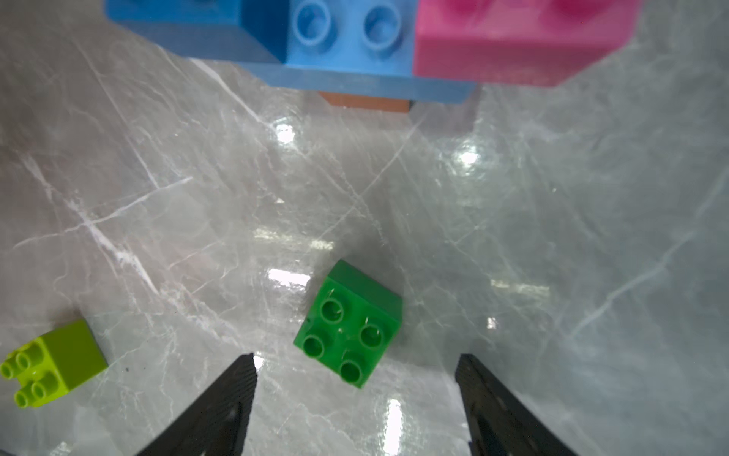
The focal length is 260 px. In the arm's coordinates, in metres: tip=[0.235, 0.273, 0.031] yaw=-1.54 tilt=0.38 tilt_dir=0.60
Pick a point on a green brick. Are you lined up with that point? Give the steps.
Green brick: pixel (353, 322)
Going straight down, the gripper lands at: (358, 368)
Gap right in the image ≈ -0.002 m
Gap up in the image ≈ 0.016 m
Image right, in the arm's axes = (cos(yaw), sin(yaw)) = (cos(-1.54), sin(-1.54)) = (0.031, -1.000)
Image up, in the arm's axes = (-sin(yaw), cos(yaw)) = (1.000, 0.031)
Move = gap right · image right + gap up · image up = -0.002 · (0.031, -1.000) + 0.016 · (1.000, 0.031) = (0.016, 0.002) m
Target = tip + move = (0.235, 0.273) + (0.016, 0.002) = (0.251, 0.275) m
Distance to move = √(0.016² + 0.002²) = 0.016 m
Lined up (within 0.02 m)? 0.016 < 0.02, so yes
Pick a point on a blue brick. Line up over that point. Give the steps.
Blue brick: pixel (236, 30)
Going straight down, the gripper lands at: (358, 368)
Gap right in the image ≈ -0.018 m
Gap up in the image ≈ 0.092 m
Image right, in the arm's axes = (cos(yaw), sin(yaw)) = (cos(-1.54), sin(-1.54)) = (0.031, -1.000)
Image up, in the arm's axes = (-sin(yaw), cos(yaw)) = (1.000, 0.031)
Move = gap right · image right + gap up · image up = -0.018 · (0.031, -1.000) + 0.092 · (1.000, 0.031) = (0.091, 0.021) m
Target = tip + move = (0.235, 0.273) + (0.091, 0.021) = (0.326, 0.294) m
Distance to move = √(0.091² + 0.021²) = 0.093 m
Lined up before moving (within 0.02 m)? 0.093 ≥ 0.02, so no
